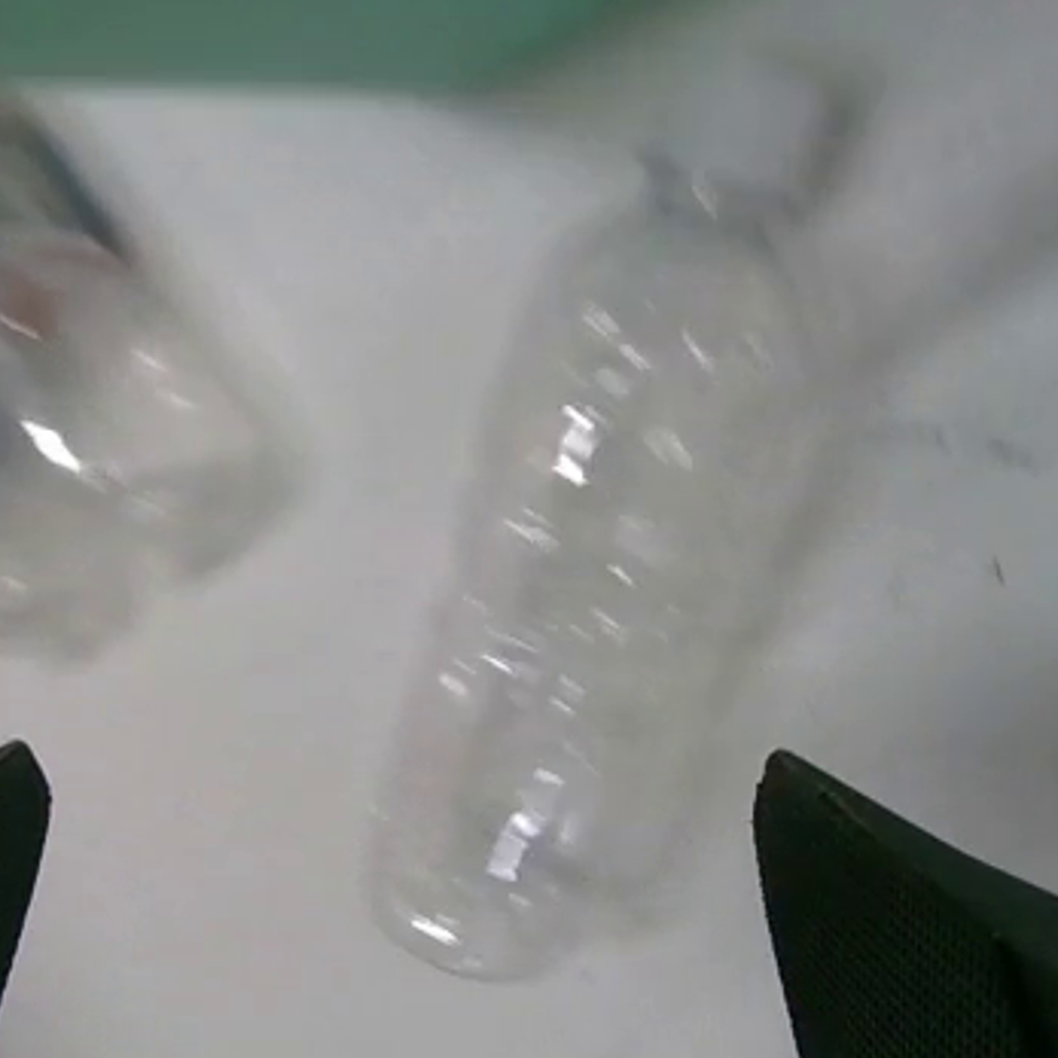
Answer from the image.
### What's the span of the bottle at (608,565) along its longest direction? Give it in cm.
25.3

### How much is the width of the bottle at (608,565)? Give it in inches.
2.9

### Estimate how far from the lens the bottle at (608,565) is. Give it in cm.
30.3

